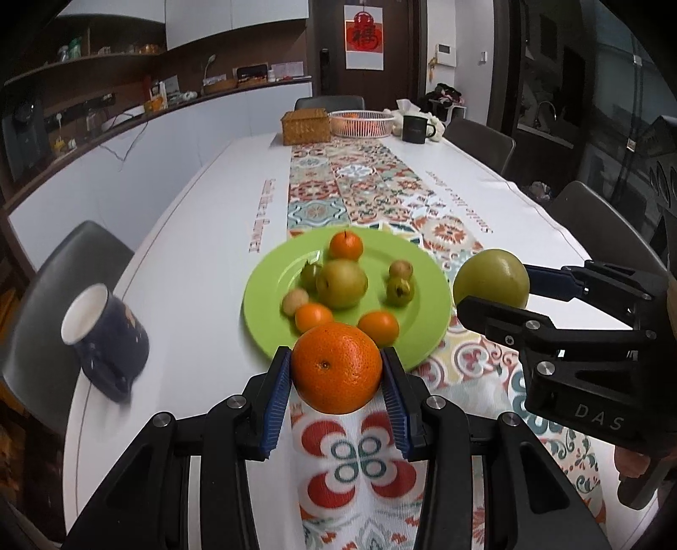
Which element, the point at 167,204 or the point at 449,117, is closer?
the point at 167,204

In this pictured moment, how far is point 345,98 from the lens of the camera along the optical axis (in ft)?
3.590

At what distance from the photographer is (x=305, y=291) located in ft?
0.860

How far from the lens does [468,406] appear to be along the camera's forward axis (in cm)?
19.2

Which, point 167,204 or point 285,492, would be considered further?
point 167,204

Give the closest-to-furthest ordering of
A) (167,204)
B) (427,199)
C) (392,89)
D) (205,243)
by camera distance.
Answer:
(205,243) → (427,199) → (167,204) → (392,89)

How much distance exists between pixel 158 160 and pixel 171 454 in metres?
1.534

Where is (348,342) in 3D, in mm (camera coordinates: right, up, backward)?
(5, -22, -104)

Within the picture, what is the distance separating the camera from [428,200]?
45.3 cm

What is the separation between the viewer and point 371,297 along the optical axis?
0.281 metres

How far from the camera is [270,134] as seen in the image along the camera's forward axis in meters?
0.949

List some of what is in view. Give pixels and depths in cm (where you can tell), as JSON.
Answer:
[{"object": "dark blue mug", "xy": [106, 336]}, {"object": "green plate", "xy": [427, 313], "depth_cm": 24.9}, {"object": "patterned runner", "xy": [360, 191], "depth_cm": 47.8}, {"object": "wicker box", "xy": [306, 126], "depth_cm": 72.1}, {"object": "white basket", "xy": [361, 124], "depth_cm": 75.5}, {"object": "pear", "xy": [342, 282], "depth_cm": 24.3}]

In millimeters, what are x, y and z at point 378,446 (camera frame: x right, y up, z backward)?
(34, -125, -177)

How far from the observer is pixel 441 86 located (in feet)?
5.113

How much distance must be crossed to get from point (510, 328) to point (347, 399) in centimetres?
7.9

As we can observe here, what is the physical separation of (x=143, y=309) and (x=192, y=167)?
1659 mm

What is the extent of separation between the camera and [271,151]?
0.728 metres

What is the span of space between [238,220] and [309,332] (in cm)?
37.5
